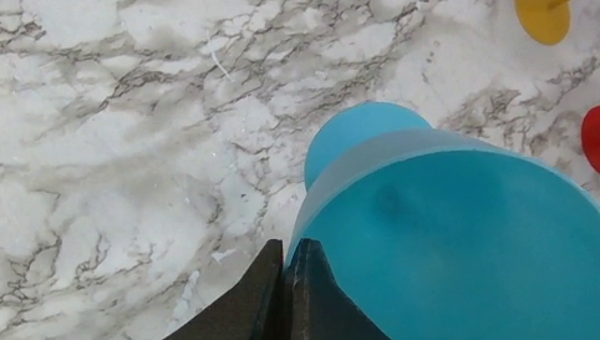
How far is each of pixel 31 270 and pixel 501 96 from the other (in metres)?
0.41

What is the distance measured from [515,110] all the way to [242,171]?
0.905 ft

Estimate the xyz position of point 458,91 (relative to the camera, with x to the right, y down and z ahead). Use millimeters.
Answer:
(142, -70, 476)

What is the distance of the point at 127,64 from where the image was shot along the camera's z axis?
1.192 feet

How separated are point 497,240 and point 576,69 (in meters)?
0.45

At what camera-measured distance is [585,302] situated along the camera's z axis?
0.460 ft

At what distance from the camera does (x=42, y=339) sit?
0.32 metres

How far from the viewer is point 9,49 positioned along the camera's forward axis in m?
0.34

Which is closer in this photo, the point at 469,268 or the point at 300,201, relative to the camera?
the point at 469,268

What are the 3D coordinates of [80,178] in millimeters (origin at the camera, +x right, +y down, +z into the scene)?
(-137, 6, 341)

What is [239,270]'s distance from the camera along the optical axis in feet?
1.23

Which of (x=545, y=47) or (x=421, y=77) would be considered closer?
(x=421, y=77)

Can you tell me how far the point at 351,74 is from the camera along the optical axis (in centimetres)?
43.3

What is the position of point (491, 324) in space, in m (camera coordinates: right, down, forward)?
(0.058, 0.047, 0.161)

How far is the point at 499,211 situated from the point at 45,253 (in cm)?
27.3

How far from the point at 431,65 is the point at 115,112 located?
265 mm

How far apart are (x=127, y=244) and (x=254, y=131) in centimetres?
11.8

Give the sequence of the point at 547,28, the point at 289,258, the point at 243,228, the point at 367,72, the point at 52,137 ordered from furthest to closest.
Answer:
the point at 547,28, the point at 367,72, the point at 243,228, the point at 52,137, the point at 289,258

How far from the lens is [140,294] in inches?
13.61

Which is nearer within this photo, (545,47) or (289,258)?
(289,258)

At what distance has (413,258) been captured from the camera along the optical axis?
183 mm

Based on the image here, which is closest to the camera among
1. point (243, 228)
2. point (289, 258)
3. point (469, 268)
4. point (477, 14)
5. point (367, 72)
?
point (289, 258)

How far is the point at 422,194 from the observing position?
0.603ft
